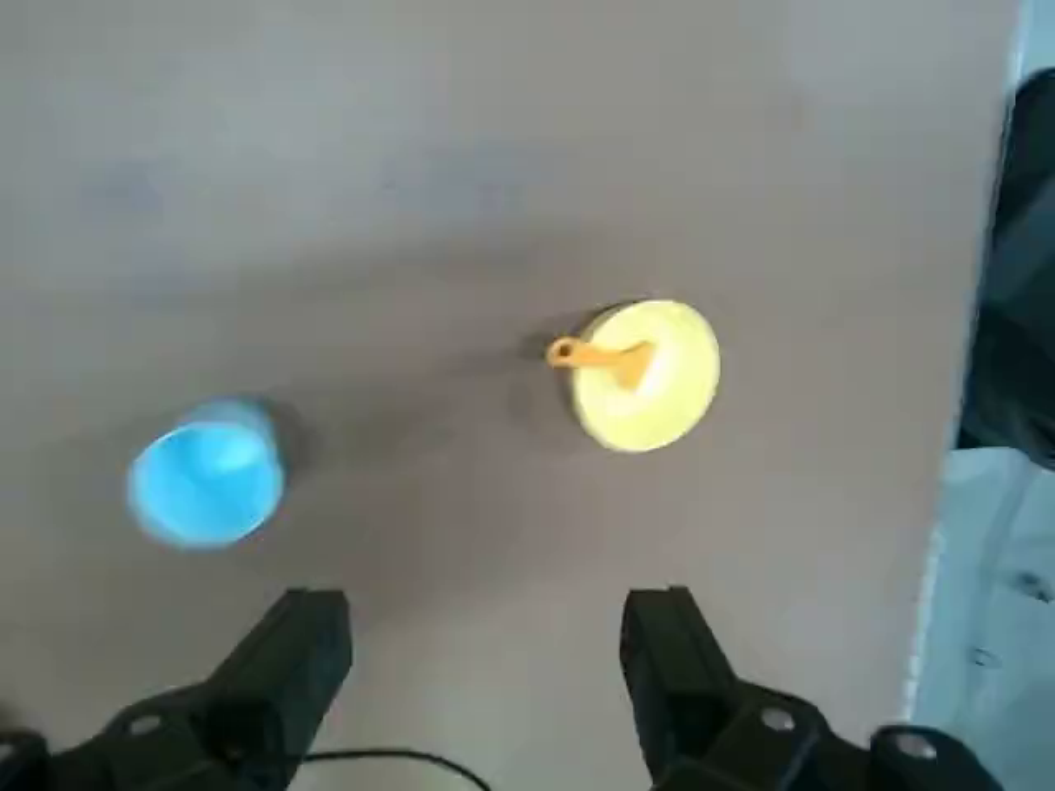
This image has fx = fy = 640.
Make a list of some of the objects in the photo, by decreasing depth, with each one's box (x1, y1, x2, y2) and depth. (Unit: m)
1. orange spoon: [546, 336, 654, 391]; 0.505 m
2. blue cup: [127, 400, 285, 549]; 0.437 m

